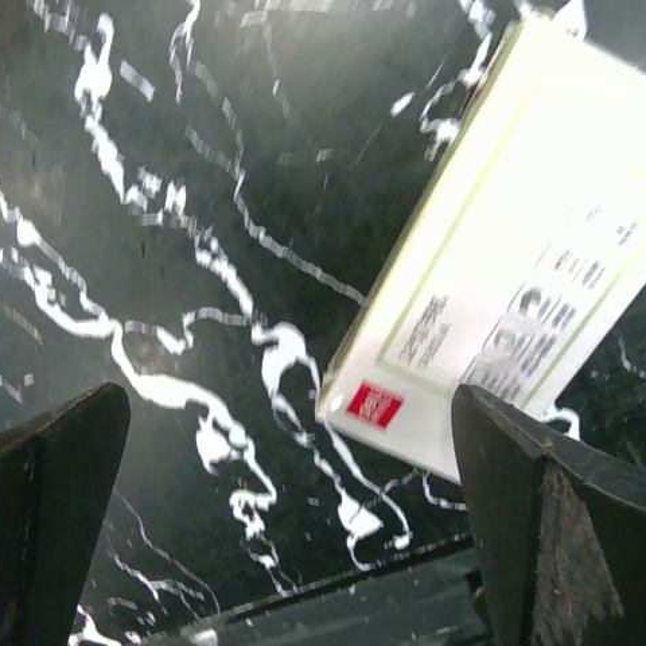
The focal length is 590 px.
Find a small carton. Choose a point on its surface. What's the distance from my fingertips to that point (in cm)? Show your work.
Where the fingertips would meet: at (285, 398), depth ≈ 14.9 cm
Small carton: at (590, 162), depth ≈ 12.8 cm
Forward = object depth − fingertip depth = 12.8 − 14.9 = -2.1 cm
Right of the fingertips ≈ 6.8 cm
Down from the fingertips ≈ -5.4 cm
Total distance = √(forward² + right² + down²) = √((-2.1)² + 6.8² + (-5.4)²) = 8.9 cm
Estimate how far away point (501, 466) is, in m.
0.110
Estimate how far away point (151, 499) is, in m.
0.234
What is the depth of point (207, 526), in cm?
23.6
